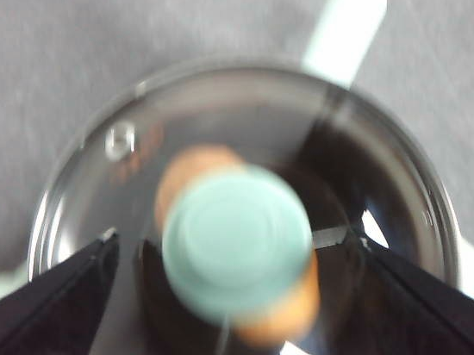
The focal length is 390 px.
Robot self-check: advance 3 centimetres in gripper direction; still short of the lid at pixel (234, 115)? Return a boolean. true
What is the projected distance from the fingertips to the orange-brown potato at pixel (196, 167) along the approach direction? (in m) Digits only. 0.052
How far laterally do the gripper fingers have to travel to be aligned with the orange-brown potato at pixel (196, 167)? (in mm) left by 17
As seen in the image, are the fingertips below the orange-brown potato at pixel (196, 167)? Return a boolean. true
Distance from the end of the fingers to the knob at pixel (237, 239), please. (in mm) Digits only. 13
